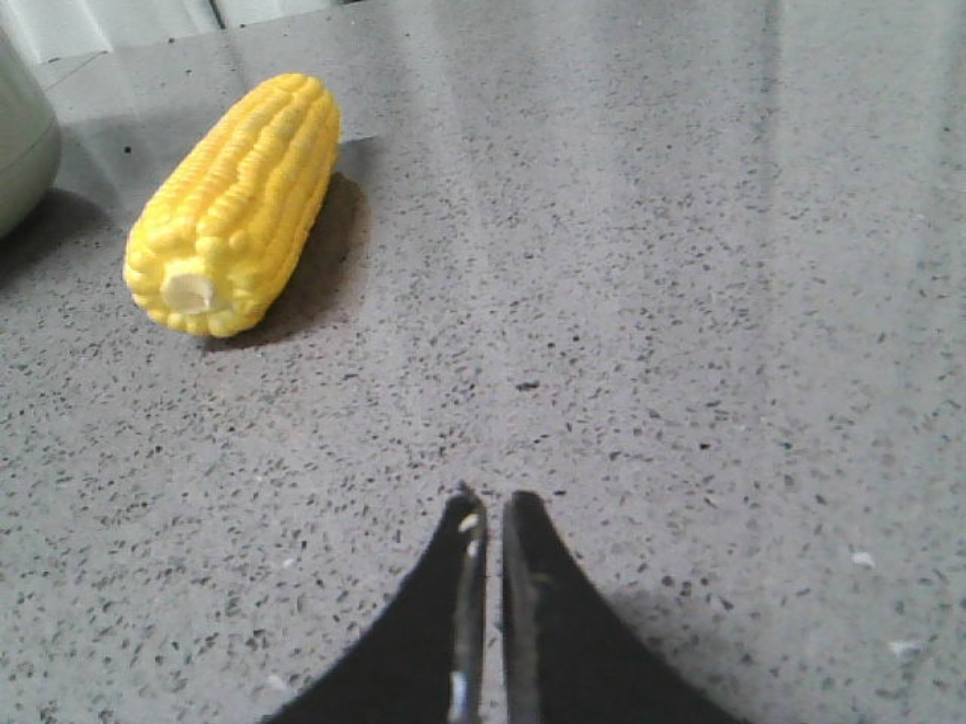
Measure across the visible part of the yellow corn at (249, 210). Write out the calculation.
Real size ≈ 4.8 cm
Opposite edges: (182, 161), (301, 248)
Apparent size = sqrt((301 - 182)^2 + (248 - 161)^2) = 147 px
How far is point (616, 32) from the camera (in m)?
0.414
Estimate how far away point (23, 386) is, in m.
0.251
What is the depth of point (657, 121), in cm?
31.3
